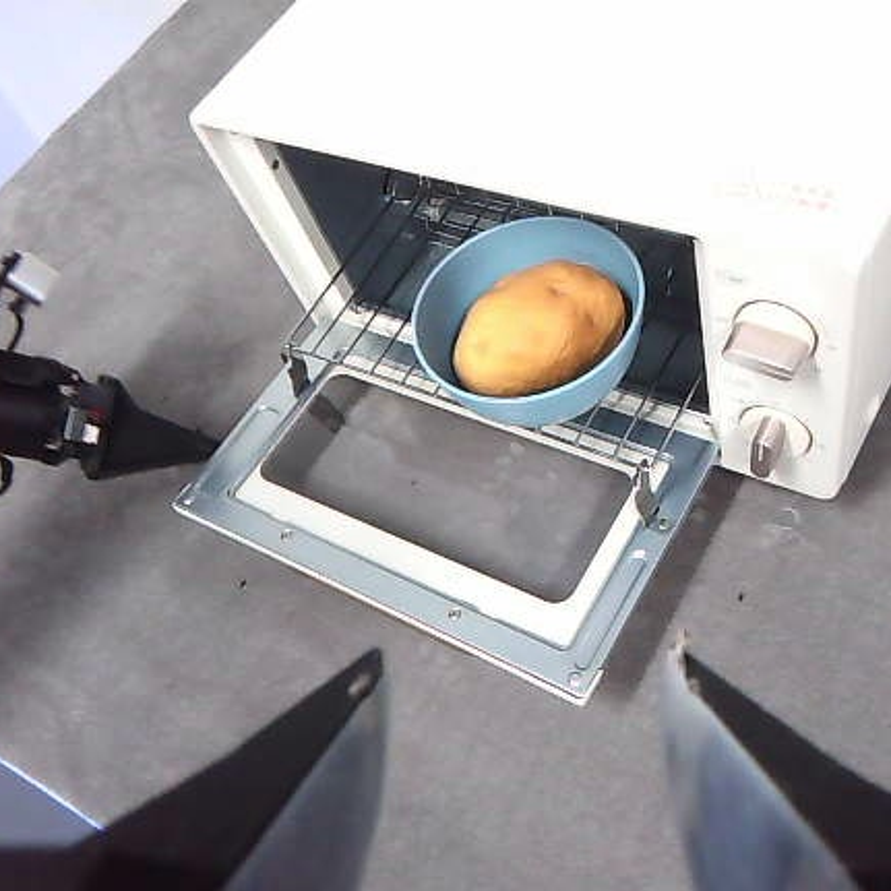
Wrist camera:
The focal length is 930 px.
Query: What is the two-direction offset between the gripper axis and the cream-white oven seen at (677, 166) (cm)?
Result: Move the gripper 6.3 cm to the right and 5.9 cm up.
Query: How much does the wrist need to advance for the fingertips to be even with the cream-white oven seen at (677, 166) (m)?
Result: It's 0.298 m.
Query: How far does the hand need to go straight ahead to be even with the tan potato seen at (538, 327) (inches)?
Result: Roughly 13.3 in.
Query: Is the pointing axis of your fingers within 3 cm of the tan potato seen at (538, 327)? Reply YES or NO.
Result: YES.
